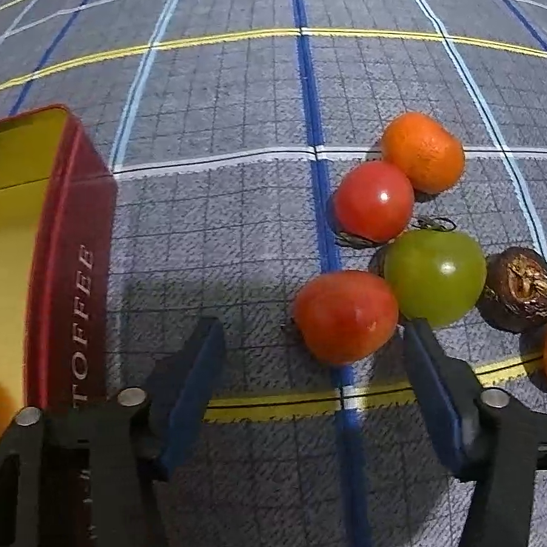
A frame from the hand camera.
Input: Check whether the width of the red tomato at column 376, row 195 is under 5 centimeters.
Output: yes
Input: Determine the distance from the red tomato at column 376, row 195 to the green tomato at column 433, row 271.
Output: approx 3.5 centimeters
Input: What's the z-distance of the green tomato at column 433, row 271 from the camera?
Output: Depth: 11.6 centimeters.
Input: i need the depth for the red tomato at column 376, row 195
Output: Roughly 13.4 centimeters from the viewpoint.
